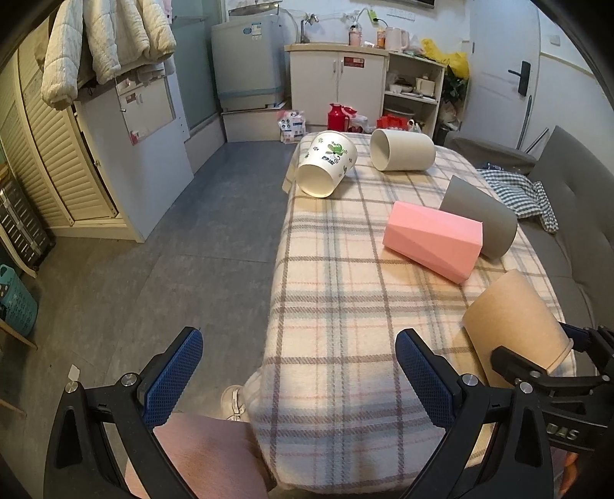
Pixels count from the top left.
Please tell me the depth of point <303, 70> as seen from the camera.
Depth: 1.317m.
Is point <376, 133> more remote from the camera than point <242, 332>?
no
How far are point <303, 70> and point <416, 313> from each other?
Looks like 1.852m.
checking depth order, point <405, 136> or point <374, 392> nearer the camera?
Should be point <374, 392>.
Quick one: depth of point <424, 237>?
It's roughly 0.196m from the lens.
